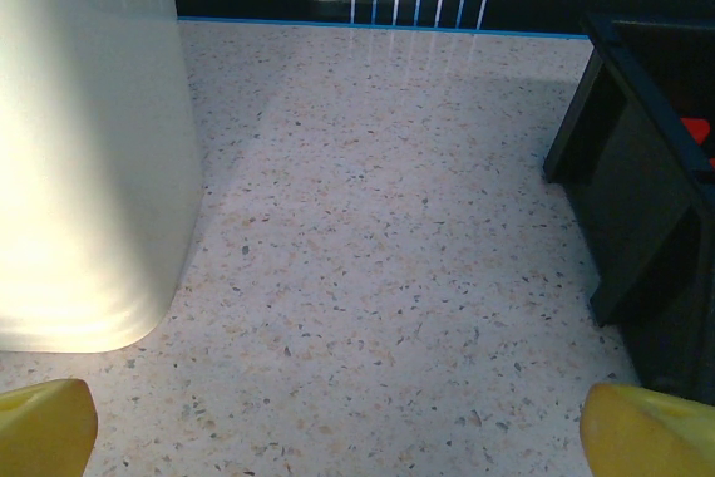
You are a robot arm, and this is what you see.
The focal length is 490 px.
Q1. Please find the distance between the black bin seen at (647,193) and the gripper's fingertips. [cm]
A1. About 15.5 cm.

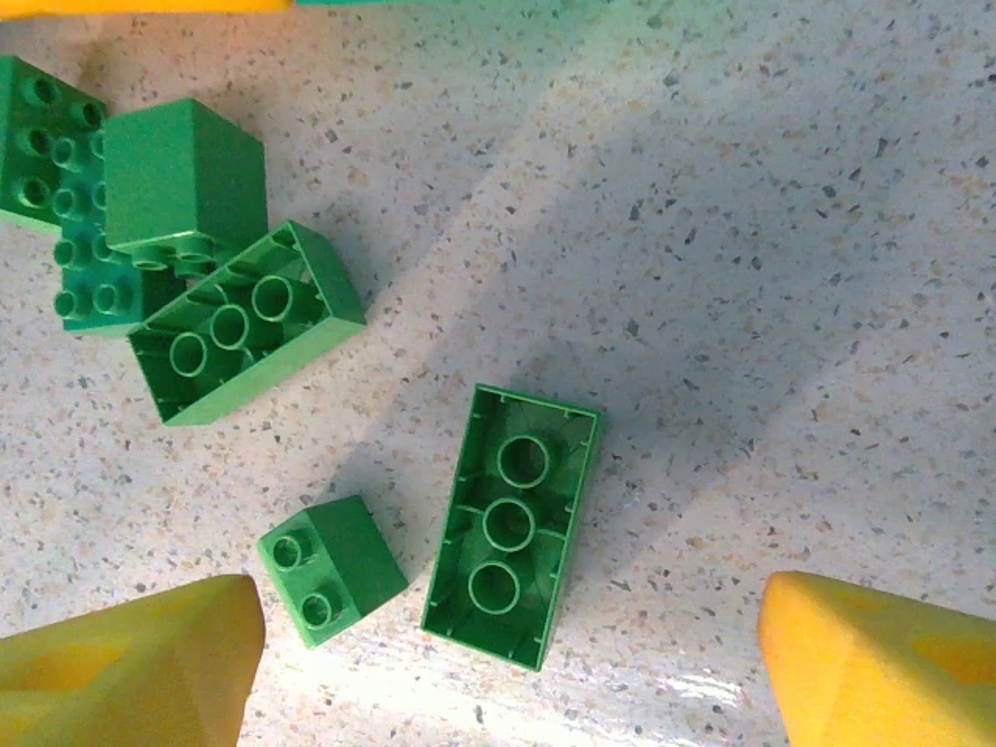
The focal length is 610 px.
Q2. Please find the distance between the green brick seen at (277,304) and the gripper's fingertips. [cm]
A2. About 11.9 cm.

